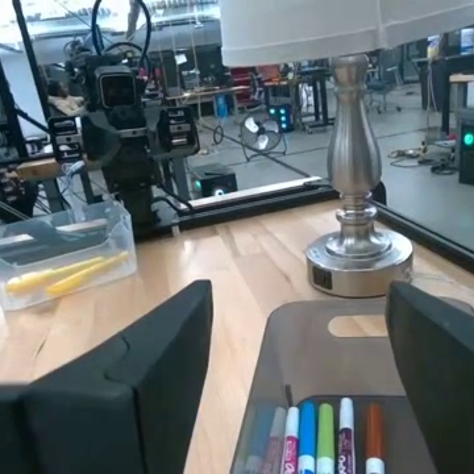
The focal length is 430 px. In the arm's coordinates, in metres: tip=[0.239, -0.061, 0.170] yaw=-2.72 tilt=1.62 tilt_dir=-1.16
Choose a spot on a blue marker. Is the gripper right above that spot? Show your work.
Blue marker: pixel (307, 408)
Spot straight below the gripper: below the picture
Offset right in the picture ≈ 0.006 m
Offset up in the picture ≈ 0.157 m
Picture right, in the arm's axes = (cos(yaw), sin(yaw)) = (cos(-2.72), sin(-2.72)) = (-0.912, -0.409)
Picture up, in the arm's axes = (-sin(yaw), cos(yaw)) = (0.409, -0.912)
Move = offset right × picture right + offset up × picture up = 0.006 × (-0.912, -0.409) + 0.157 × (0.409, -0.912) = (0.059, -0.146) m
Target = tip + move = (0.239, -0.061) + (0.059, -0.146) = (0.298, -0.207) m
Distance to move = √(0.059² + (-0.146)²) = 0.157 m
Lined up (within 0.02 m)? 0.157 ≥ 0.02, so no
